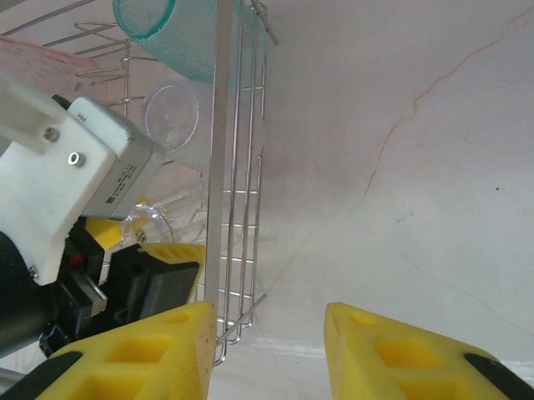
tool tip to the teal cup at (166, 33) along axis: 0.160m
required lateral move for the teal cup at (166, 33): left
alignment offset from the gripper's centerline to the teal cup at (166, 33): 0.065m to the left, 0.074m up
